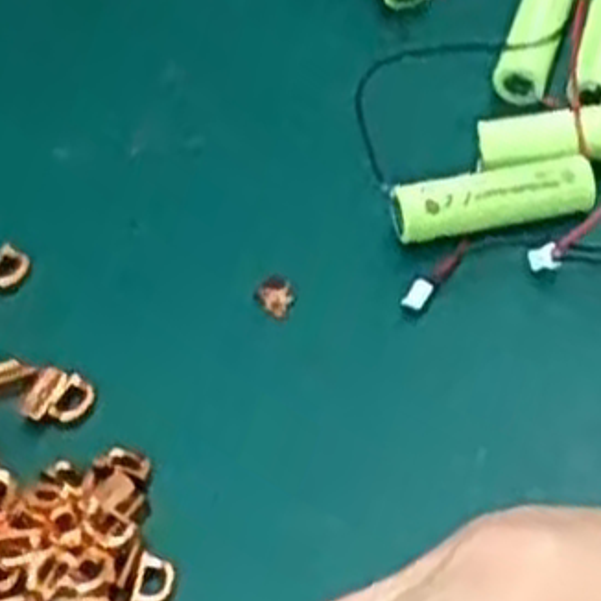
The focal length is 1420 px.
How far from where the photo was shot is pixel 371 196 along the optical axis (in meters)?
0.365

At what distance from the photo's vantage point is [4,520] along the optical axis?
31.1 cm

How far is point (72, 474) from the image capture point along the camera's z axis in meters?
0.323

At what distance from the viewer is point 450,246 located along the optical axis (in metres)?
0.360

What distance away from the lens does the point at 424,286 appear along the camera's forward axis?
0.350m

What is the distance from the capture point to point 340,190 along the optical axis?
14.52 inches

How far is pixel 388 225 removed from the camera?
36.1 centimetres

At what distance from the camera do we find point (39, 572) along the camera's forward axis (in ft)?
0.994

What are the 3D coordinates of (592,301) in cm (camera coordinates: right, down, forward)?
(7.1, 0.0, 34.5)

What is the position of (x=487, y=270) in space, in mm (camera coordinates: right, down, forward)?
(47, -8, 354)

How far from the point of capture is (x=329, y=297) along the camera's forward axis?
14.01 inches

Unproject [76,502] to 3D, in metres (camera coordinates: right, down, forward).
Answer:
(-0.049, 0.044, 0.314)
